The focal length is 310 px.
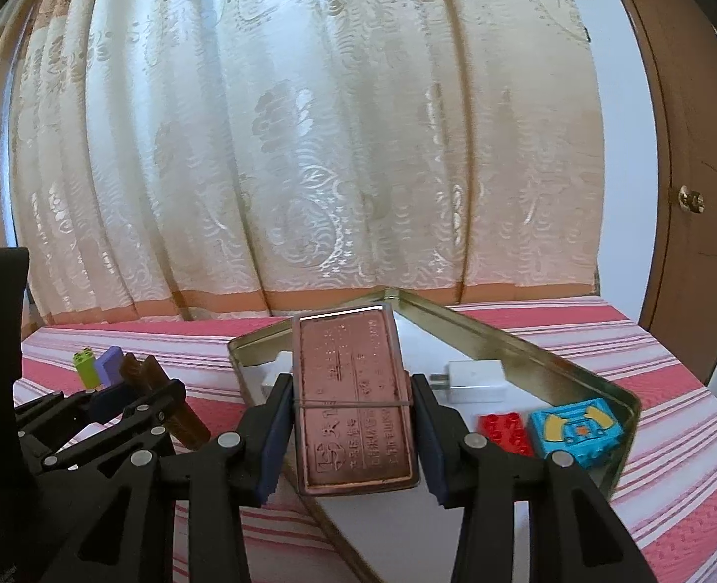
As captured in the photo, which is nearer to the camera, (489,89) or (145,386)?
(145,386)

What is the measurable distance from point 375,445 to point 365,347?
0.038 metres

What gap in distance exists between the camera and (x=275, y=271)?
40.3 centimetres

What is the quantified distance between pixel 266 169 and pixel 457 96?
25.1 cm

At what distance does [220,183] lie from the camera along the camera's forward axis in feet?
1.114

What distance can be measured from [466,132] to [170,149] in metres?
0.383

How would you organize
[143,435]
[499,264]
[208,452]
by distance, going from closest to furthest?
1. [208,452]
2. [143,435]
3. [499,264]

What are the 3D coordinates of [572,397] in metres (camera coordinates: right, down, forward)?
(0.170, 0.081, 0.187)

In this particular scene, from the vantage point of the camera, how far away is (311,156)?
1.072ft

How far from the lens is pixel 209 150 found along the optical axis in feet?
1.039

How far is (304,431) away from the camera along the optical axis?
0.097 metres

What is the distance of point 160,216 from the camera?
0.396 metres

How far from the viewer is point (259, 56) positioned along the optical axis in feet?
0.916

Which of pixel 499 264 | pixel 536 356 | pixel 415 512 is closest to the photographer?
pixel 415 512

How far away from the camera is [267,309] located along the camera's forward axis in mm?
422

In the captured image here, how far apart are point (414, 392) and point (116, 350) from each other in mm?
347

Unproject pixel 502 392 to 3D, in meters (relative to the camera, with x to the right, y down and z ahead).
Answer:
(0.117, 0.080, 0.217)

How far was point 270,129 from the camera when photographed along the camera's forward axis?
32.1 centimetres

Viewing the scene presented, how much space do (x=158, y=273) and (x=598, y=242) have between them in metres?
0.677

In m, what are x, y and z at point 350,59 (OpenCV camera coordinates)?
(-0.007, -0.303, 0.313)

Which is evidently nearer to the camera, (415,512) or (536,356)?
(415,512)

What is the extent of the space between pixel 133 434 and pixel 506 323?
390mm

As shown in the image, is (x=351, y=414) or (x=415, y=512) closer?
(x=351, y=414)
